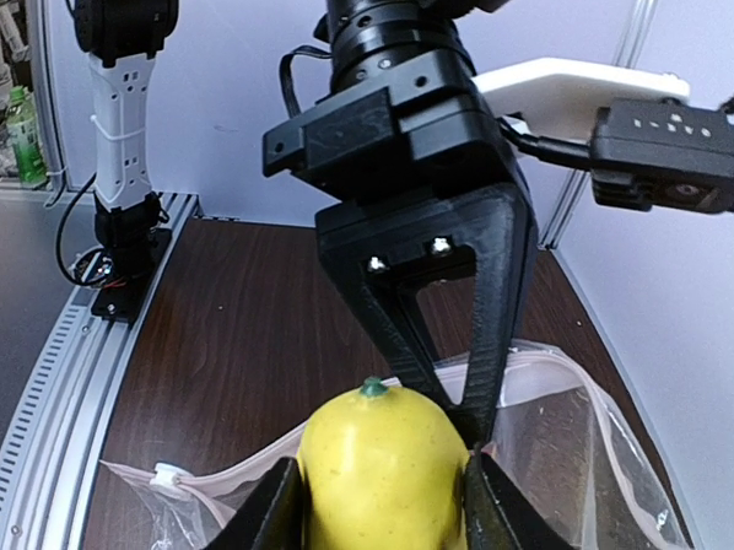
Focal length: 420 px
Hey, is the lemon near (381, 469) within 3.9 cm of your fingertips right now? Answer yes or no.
yes
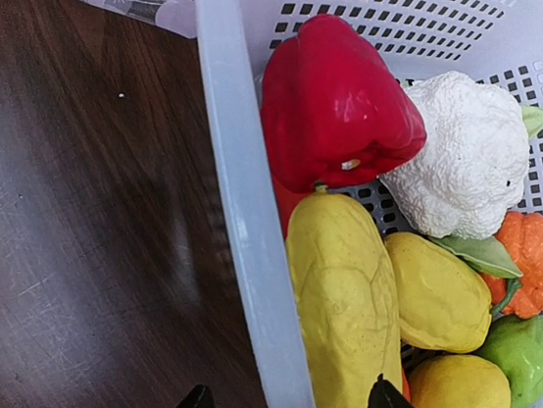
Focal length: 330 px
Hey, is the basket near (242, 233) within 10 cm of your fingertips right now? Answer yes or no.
yes
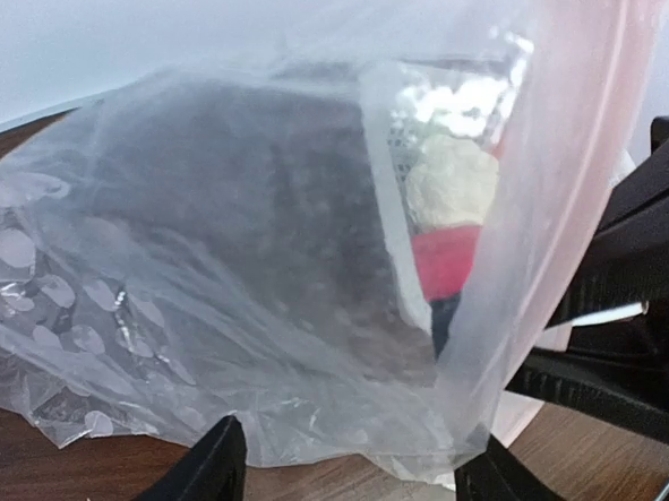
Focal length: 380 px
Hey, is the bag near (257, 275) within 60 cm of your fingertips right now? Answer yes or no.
yes
